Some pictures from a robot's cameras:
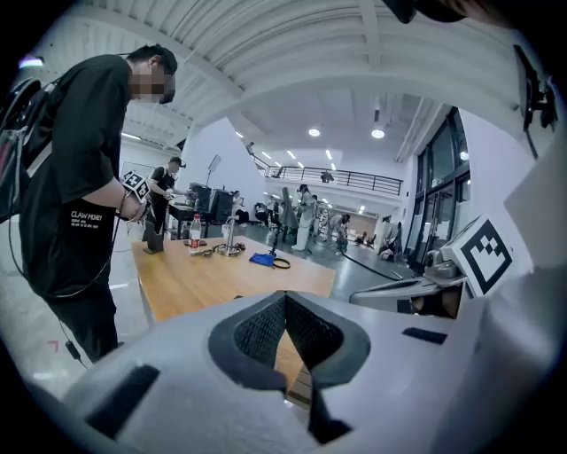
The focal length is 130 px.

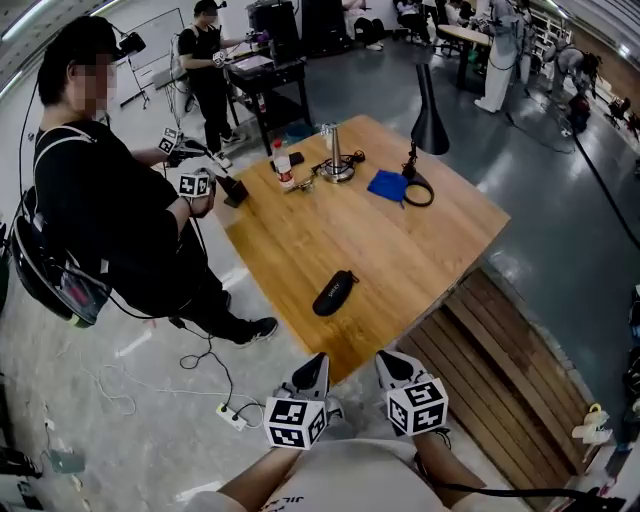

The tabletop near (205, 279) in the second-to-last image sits 0.50 m from the camera.
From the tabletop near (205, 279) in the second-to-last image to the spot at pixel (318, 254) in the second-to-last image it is 3.09 m.
